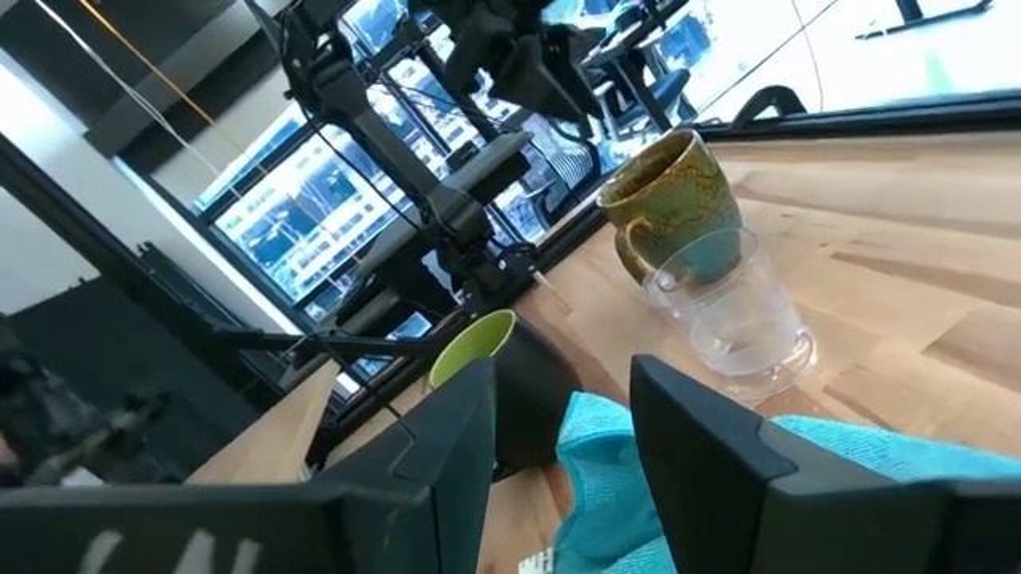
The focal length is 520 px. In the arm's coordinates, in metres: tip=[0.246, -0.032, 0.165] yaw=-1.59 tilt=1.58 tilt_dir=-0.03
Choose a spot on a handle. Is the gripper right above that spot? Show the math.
Handle: at (635, 265)
Going straight down, the gripper lands: below the image
Error right in the image: about 0.023 m
Error up in the image: about 0.295 m
Image right, in the arm's axes = (cos(yaw), sin(yaw)) = (cos(-1.59), sin(-1.59)) = (-0.019, -1.000)
Image up, in the arm's axes = (-sin(yaw), cos(yaw)) = (1.000, -0.019)
Move = error right * image right + error up * image up = 0.023 * (-0.019, -1.000) + 0.295 * (1.000, -0.019) = (0.295, -0.029) m
New position = tip + move = (0.246, -0.032) + (0.295, -0.029) = (0.541, -0.061) m
Distance to move = sqrt(0.295^2 + (-0.029)^2) = 0.296 m
Lined up (within 0.02 m)? 0.296 >= 0.02, so no
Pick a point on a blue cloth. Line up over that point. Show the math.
Blue cloth: at (611, 542)
Going straight down, the gripper lands: below the image
Error right in the image: about -0.070 m
Error up in the image: about 0.116 m
Image right, in the arm's axes = (cos(yaw), sin(yaw)) = (cos(-1.59), sin(-1.59)) = (-0.019, -1.000)
Image up, in the arm's axes = (-sin(yaw), cos(yaw)) = (1.000, -0.019)
Move = error right * image right + error up * image up = -0.070 * (-0.019, -1.000) + 0.116 * (1.000, -0.019) = (0.117, 0.068) m
New position = tip + move = (0.246, -0.032) + (0.117, 0.068) = (0.363, 0.036) m
Distance to move = sqrt(0.117^2 + 0.068^2) = 0.135 m
Lined up to begin with (within 0.02 m)? 0.135 >= 0.02, so no
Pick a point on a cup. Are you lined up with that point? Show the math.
Cup: at (718, 308)
Going straight down, the gripper lands: below the image
Error right in the image: about 0.048 m
Error up in the image: about 0.194 m
Image right, in the arm's axes = (cos(yaw), sin(yaw)) = (cos(-1.59), sin(-1.59)) = (-0.019, -1.000)
Image up, in the arm's axes = (-sin(yaw), cos(yaw)) = (1.000, -0.019)
Move = error right * image right + error up * image up = 0.048 * (-0.019, -1.000) + 0.194 * (1.000, -0.019) = (0.193, -0.052) m
New position = tip + move = (0.246, -0.032) + (0.193, -0.052) = (0.439, -0.084) m
Distance to move = sqrt(0.193^2 + (-0.052)^2) = 0.200 m
Lined up (within 0.02 m)? 0.200 >= 0.02, so no
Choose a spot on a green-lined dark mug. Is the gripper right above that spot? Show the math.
Green-lined dark mug: at (536, 381)
Going straight down, the gripper lands: below the image
Error right in the image: about -0.083 m
Error up in the image: about 0.237 m
Image right, in the arm's axes = (cos(yaw), sin(yaw)) = (cos(-1.59), sin(-1.59)) = (-0.019, -1.000)
Image up, in the arm's axes = (-sin(yaw), cos(yaw)) = (1.000, -0.019)
Move = error right * image right + error up * image up = -0.083 * (-0.019, -1.000) + 0.237 * (1.000, -0.019) = (0.239, 0.078) m
New position = tip + move = (0.246, -0.032) + (0.239, 0.078) = (0.485, 0.046) m
Distance to move = sqrt(0.239^2 + 0.078^2) = 0.251 m
Lined up (within 0.02 m)? 0.251 >= 0.02, so no
